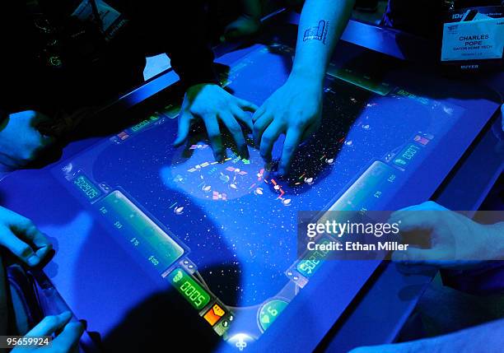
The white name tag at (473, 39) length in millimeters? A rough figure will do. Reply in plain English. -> 98 millimetres.
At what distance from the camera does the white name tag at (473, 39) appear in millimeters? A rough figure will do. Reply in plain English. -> About 650 millimetres from the camera.
